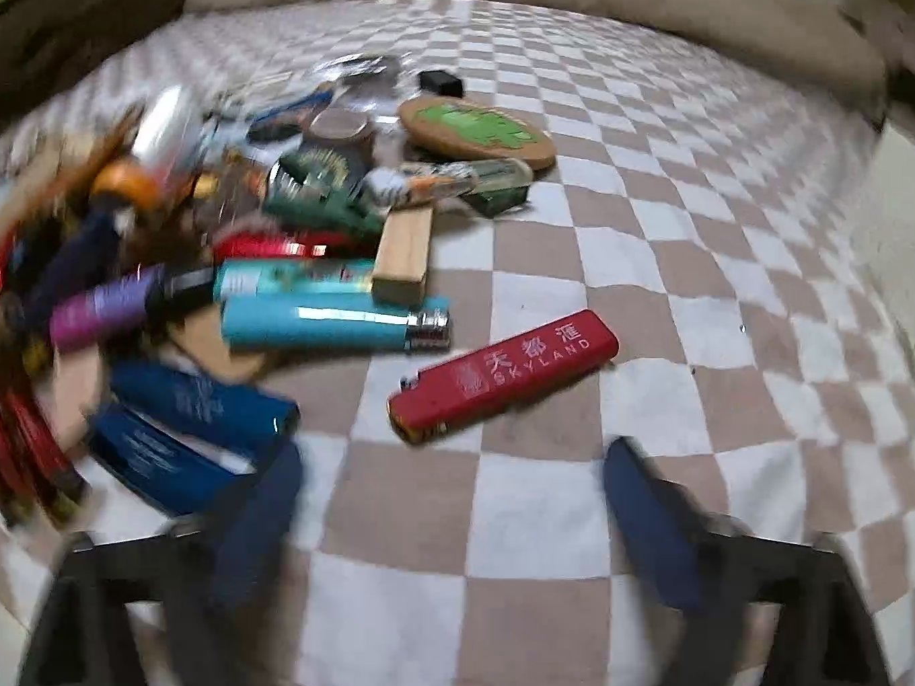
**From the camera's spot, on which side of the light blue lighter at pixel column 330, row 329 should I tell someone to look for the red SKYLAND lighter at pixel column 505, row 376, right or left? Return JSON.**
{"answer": "right"}

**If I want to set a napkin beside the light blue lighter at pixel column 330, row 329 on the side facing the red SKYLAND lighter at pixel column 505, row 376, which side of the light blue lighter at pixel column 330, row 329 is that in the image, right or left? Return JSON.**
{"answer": "right"}

